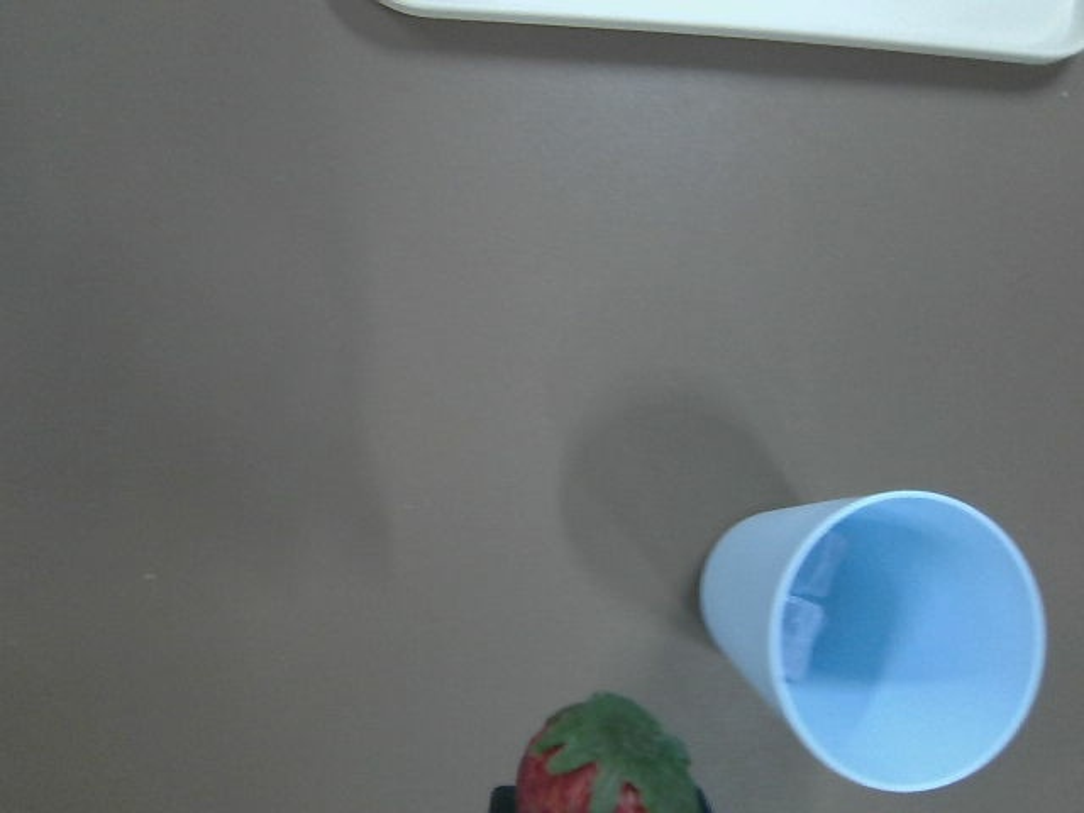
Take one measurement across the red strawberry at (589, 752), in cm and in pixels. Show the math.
Actual size ≈ 2.8 cm
Opposite edges: (525, 752), (685, 752)
Size in the image = 685 - 525 = 160 px
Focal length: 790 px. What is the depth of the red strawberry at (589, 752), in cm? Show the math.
Distance = focal length × actual size / size in the image = 790 × 2.8 / 160 = 13.8 cm
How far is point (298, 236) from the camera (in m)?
0.269
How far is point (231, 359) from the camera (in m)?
0.263
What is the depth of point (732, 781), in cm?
27.8
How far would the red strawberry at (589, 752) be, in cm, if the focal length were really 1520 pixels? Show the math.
Distance = focal length × actual size / size in the image = 1520 × 2.8 / 160 = 26.6 cm
